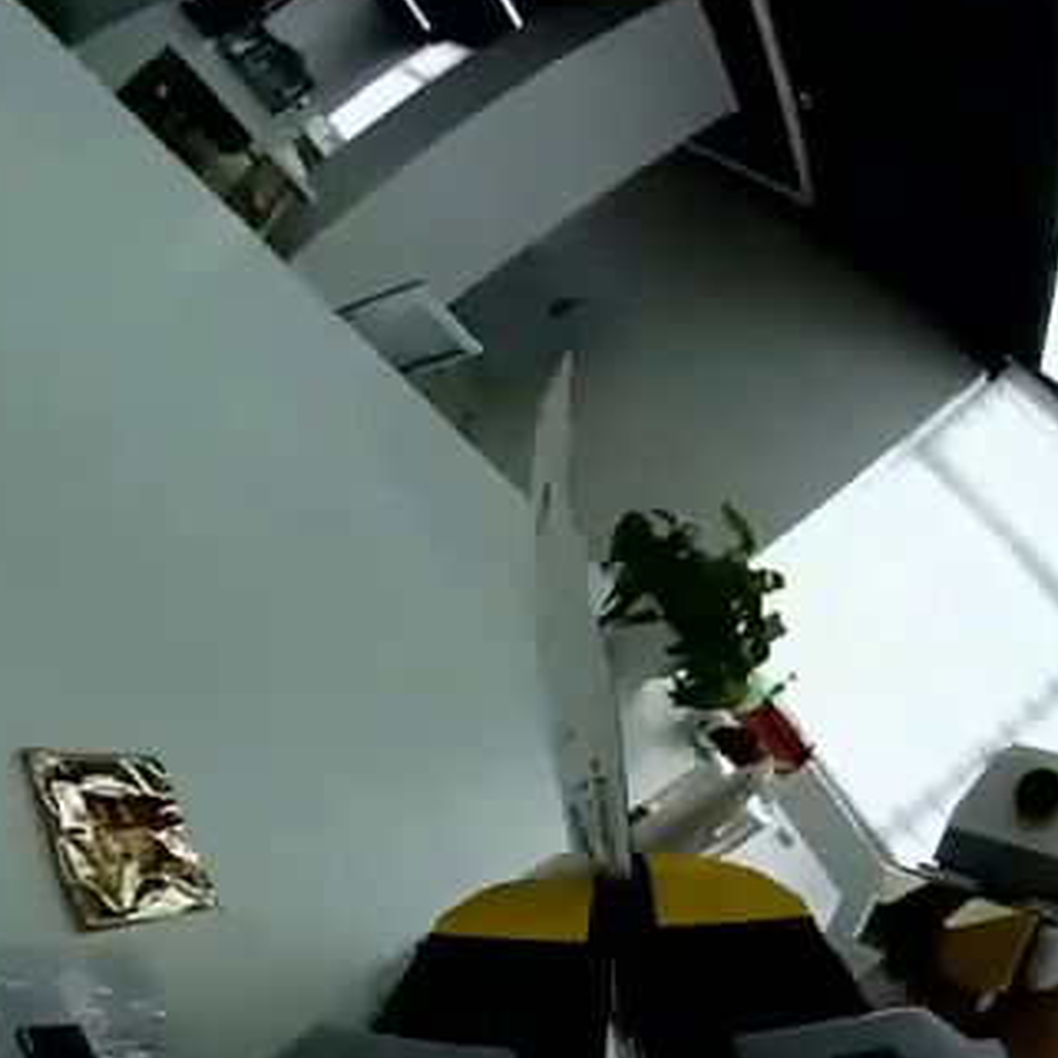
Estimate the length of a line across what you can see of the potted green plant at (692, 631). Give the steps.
Physical size ≈ 32.1 cm
Endpoints: (692, 527), (692, 705)
Size in pixels = 705 − 527 = 178 px
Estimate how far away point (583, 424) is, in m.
3.221
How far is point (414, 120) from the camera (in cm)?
256.3
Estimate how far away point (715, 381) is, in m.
3.119
